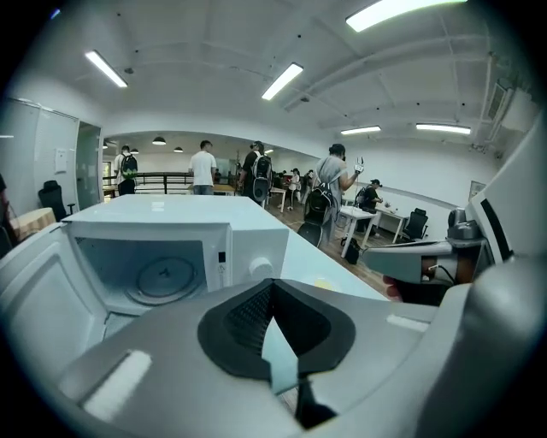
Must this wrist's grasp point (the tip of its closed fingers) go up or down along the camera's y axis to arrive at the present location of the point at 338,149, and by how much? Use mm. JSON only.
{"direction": "up", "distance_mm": 881}

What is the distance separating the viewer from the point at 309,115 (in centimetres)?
368.3

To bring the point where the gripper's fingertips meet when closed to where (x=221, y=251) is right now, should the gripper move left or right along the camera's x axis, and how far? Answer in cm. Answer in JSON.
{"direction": "left", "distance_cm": 9.7}

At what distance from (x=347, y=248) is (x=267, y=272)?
7.203 ft

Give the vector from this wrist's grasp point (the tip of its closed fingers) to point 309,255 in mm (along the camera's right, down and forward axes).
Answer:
(179, 140, 507)

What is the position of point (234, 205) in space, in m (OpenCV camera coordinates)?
(-0.093, -0.027, 0.308)

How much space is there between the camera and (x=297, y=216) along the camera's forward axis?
4.039 m

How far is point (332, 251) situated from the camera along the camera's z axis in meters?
2.212

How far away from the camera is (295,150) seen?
168.59 inches

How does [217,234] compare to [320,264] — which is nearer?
[217,234]

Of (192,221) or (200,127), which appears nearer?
(192,221)

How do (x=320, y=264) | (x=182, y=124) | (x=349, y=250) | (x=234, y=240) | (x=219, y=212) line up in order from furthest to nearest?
(x=182, y=124) → (x=349, y=250) → (x=320, y=264) → (x=219, y=212) → (x=234, y=240)

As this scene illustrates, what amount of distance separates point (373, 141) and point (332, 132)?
5.626 feet

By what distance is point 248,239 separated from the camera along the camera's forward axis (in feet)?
0.623

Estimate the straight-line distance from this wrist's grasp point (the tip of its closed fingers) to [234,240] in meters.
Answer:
0.097

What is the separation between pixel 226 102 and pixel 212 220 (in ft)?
14.335

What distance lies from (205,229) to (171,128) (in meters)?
4.205

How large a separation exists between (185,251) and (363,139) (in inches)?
237.87

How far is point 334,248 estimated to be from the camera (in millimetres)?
2310

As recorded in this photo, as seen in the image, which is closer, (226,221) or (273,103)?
(226,221)

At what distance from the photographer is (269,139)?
3.781m

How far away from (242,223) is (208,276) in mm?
129

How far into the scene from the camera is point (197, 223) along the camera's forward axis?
0.183 metres

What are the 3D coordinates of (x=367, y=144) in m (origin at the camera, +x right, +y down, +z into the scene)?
(3.559, -2.734, 3.833)

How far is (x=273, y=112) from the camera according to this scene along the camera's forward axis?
348.3 cm

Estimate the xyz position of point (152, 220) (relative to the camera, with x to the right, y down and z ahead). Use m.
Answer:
(-0.188, 0.006, 0.160)

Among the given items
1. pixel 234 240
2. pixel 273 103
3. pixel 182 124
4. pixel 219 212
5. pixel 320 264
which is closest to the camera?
pixel 234 240
